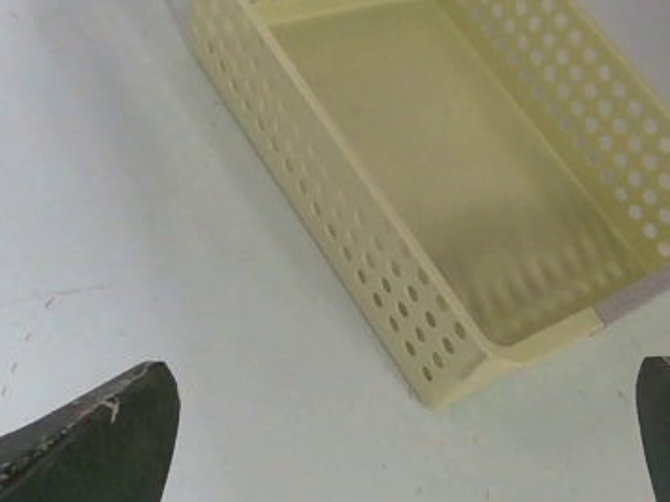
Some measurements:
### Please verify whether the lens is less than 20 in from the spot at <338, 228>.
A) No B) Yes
B

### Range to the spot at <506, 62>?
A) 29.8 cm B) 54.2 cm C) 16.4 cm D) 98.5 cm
B

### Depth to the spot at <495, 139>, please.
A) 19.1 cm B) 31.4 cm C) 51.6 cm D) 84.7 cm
C

